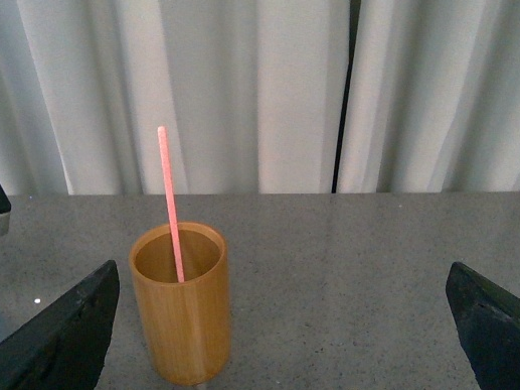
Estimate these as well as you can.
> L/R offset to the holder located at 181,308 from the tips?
Left 56 mm.
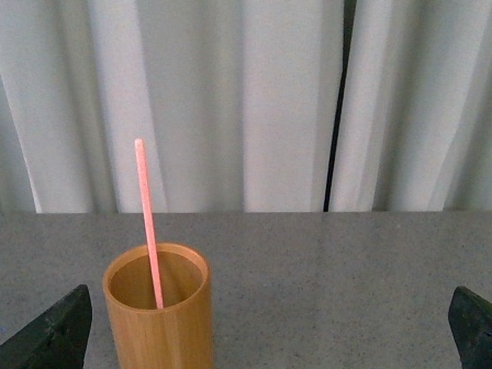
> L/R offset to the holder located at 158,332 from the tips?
Left 56 mm.
